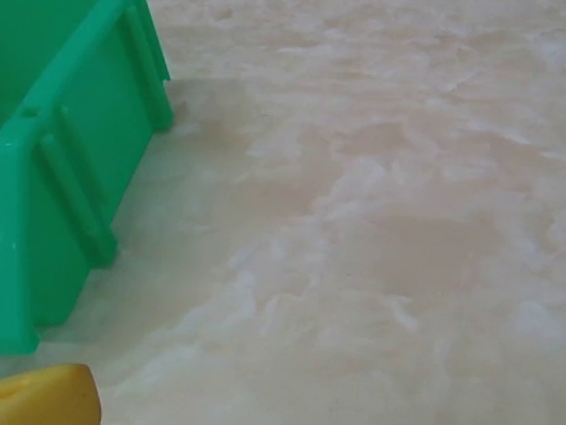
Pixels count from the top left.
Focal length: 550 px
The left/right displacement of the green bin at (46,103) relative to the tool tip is 10.6 cm left.
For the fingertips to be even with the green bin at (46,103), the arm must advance 10.6 cm.
